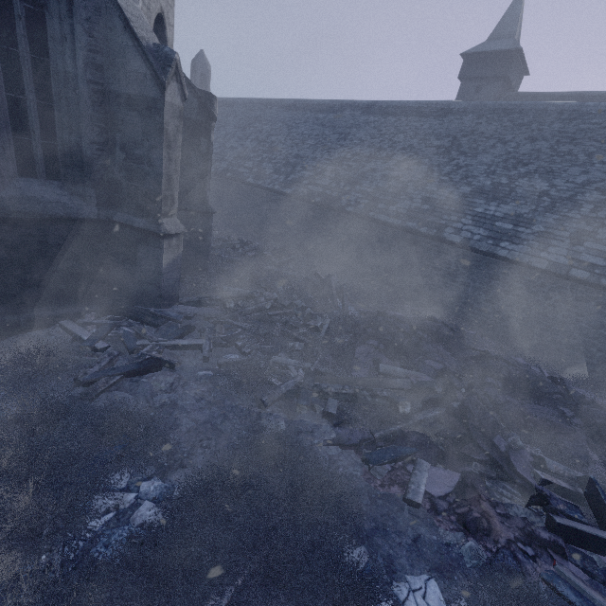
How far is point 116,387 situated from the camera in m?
5.11

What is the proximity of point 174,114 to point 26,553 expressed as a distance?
651cm

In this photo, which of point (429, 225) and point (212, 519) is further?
point (429, 225)

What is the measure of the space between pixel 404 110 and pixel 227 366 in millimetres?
18528

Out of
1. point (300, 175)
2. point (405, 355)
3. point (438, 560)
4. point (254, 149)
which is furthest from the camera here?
point (254, 149)

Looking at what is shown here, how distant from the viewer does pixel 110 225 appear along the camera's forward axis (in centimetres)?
640

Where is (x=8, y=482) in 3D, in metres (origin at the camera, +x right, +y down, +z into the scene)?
(-3.12, 1.90, 3.20)

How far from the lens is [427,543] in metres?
3.81

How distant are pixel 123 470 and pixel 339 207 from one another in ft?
42.1

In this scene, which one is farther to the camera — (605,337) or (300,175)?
(300,175)

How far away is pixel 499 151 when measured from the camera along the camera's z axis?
12.9 meters

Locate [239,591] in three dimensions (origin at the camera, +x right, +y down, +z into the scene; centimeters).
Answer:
(-59, 264, 277)

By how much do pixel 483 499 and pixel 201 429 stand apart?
4.31m

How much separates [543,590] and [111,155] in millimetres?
9499

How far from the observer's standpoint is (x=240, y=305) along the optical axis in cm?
835

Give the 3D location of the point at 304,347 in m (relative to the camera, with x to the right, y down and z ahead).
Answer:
(0.03, 1.04, 7.18)

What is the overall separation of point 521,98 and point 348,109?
48.9 ft

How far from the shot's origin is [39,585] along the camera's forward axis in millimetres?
2639

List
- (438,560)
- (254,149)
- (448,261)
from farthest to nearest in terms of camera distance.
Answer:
(254,149) → (448,261) → (438,560)

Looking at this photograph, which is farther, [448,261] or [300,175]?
[300,175]

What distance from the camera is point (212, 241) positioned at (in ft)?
45.8

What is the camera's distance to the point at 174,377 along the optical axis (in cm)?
555

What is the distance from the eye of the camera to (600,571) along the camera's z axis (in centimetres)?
387
